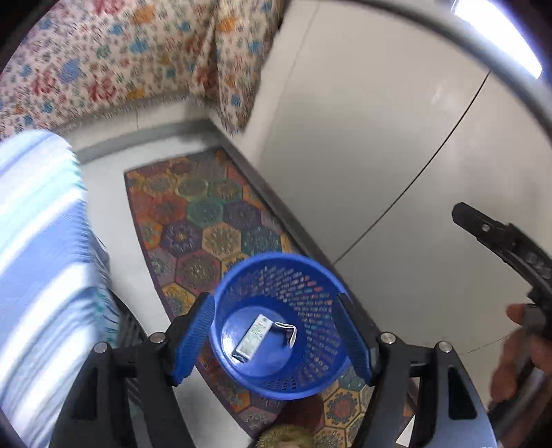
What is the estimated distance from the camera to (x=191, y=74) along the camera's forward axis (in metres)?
0.612

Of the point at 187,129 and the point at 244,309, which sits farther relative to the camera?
the point at 187,129

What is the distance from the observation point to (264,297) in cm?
49.5

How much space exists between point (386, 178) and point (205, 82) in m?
0.724

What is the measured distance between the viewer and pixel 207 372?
0.417 meters

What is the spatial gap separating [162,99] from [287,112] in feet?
1.808

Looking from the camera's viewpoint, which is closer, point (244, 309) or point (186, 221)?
point (244, 309)

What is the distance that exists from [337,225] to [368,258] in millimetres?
114

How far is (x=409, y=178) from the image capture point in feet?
1.057

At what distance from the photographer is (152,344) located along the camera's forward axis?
6.6cm

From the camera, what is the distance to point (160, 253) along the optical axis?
1.805 feet

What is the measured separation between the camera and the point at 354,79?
12.45 inches

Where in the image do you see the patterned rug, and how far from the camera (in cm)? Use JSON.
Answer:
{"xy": [204, 221], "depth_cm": 65.8}

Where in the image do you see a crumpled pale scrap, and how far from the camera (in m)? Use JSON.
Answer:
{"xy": [288, 333], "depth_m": 0.490}

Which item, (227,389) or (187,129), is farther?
(187,129)

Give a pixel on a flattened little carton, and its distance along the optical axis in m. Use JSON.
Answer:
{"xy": [254, 336], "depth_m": 0.445}

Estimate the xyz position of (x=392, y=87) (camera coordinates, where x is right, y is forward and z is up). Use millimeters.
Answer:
(219, 268, 274)

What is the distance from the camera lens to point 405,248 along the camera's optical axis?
0.376 m

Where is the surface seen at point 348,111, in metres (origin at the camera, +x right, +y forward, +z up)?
(0.160, 0.364, 0.263)

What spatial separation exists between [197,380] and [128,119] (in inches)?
37.48
